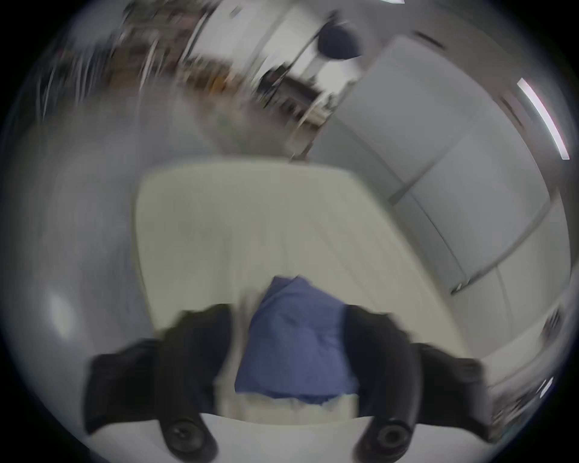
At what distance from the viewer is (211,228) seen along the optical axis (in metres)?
0.238

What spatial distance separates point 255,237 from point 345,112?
5.252 feet

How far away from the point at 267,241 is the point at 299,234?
80mm

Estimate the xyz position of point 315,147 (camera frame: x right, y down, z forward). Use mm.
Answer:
(260, -863, 1590)

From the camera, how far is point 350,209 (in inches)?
20.60

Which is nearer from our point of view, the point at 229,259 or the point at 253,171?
the point at 229,259

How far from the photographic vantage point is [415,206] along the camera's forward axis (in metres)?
1.121

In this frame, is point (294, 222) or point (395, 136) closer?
point (294, 222)

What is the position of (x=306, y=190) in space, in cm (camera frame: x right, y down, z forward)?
(4.5, -11.1, 44.6)

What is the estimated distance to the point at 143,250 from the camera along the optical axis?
0.165m

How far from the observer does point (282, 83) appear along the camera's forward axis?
2.821 metres

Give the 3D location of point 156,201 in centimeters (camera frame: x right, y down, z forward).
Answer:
(-20.6, -4.8, 21.2)

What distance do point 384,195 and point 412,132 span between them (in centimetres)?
59.3

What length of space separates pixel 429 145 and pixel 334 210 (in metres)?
1.193

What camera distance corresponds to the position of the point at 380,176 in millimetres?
1252

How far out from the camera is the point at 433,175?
37.60 inches

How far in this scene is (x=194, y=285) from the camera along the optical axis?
7.05 inches

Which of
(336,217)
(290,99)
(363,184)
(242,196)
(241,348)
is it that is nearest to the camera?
(241,348)

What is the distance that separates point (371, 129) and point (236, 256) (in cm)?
152.1

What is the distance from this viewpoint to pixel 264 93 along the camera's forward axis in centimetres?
300.2

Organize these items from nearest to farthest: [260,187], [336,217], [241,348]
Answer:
1. [241,348]
2. [260,187]
3. [336,217]

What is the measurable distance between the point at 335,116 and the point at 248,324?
175.1 centimetres

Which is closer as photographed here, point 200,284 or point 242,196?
point 200,284
